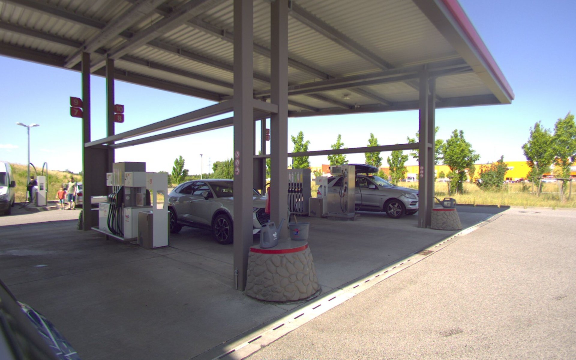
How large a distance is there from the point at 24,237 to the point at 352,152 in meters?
10.8

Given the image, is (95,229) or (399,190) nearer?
(95,229)

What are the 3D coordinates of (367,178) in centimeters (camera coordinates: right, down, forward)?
(349, -3, 1247)

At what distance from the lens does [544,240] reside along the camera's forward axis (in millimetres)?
7005

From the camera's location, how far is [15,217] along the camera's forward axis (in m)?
14.3

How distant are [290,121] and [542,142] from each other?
26.6 m

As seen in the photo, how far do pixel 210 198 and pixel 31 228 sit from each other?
7.71m

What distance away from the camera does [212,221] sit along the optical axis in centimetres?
725

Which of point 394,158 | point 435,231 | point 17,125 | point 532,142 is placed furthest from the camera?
point 394,158

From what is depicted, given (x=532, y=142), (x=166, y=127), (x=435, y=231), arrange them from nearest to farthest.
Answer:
(x=166, y=127)
(x=435, y=231)
(x=532, y=142)

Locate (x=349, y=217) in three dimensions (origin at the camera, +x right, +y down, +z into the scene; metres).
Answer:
(2.38, 1.37, 10.84)

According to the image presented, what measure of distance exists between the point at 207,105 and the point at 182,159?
38036mm

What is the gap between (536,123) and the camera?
76.8ft

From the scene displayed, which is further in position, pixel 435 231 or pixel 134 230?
pixel 435 231

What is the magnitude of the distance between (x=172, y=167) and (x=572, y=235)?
3882 centimetres

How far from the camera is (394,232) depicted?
27.5ft

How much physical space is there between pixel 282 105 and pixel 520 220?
10895mm

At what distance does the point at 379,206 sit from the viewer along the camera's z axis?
11940mm

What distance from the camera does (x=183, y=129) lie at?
6518 millimetres

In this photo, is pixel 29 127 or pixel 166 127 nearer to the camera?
pixel 166 127

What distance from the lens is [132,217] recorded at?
23.3 ft

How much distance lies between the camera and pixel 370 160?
27052 millimetres

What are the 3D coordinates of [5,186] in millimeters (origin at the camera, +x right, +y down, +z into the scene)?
(-13676, 375, 14711)
